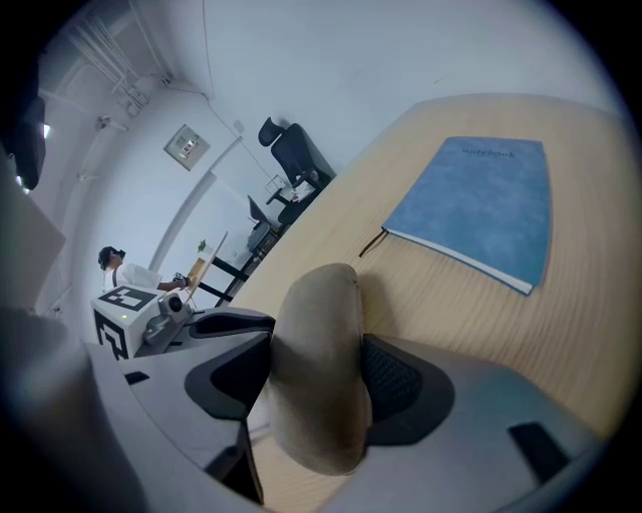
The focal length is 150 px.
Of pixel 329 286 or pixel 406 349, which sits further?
pixel 329 286

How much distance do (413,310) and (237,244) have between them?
8.169ft

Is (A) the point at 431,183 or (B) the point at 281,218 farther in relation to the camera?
(B) the point at 281,218

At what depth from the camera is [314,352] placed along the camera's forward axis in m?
0.075

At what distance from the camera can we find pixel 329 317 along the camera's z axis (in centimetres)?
9.0

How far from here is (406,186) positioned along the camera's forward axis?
0.591 ft

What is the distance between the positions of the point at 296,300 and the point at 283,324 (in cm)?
1.8

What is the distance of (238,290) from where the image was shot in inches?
84.15

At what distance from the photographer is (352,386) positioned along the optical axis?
0.222 ft

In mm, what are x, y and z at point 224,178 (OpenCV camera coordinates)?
(-1295, -1120, 1743)

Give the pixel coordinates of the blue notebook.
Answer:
(482, 204)

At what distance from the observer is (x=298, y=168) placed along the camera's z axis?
4.288 ft

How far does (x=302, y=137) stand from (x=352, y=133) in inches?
19.12

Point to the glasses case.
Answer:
(320, 301)

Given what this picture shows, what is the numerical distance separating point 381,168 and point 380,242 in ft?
0.563

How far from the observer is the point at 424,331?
94 mm

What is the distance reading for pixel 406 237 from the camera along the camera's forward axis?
0.465 ft

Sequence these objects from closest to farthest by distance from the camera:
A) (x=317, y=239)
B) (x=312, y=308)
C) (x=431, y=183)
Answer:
(x=312, y=308), (x=431, y=183), (x=317, y=239)

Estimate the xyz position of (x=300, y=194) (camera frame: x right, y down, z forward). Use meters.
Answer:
(-0.168, -0.606, 1.336)
